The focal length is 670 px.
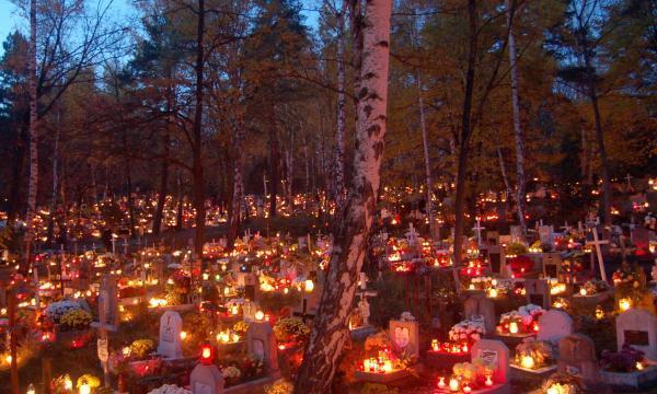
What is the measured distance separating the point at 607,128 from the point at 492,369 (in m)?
28.1

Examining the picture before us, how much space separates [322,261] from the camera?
21.8m

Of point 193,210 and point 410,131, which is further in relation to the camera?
point 193,210

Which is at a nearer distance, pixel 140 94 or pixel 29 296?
pixel 29 296

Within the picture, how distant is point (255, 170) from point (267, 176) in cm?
465

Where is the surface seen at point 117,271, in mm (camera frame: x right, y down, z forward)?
(-7158, 2547, 22594)

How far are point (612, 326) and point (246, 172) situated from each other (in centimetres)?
4671

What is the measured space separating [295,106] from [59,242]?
15.3 meters

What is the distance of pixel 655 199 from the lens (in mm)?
33750

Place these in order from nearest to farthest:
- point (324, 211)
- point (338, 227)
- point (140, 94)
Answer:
1. point (338, 227)
2. point (140, 94)
3. point (324, 211)

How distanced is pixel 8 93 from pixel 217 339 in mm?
32264

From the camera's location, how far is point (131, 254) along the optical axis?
2758cm

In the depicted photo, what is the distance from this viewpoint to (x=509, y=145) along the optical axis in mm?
30641

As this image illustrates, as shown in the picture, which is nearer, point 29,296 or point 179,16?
point 29,296

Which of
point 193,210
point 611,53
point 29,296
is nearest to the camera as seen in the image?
point 29,296

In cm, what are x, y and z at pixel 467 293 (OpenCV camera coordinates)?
(324, 227, 1556)

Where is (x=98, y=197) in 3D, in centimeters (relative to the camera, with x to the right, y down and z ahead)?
(-2053, 5, 5925)

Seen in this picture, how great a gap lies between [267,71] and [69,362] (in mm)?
8555

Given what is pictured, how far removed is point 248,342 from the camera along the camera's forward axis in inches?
455

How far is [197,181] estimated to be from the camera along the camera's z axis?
2195 cm

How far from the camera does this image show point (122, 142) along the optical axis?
21.6m

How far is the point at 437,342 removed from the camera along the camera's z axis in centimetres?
1172

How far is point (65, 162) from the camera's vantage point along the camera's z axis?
1551 inches
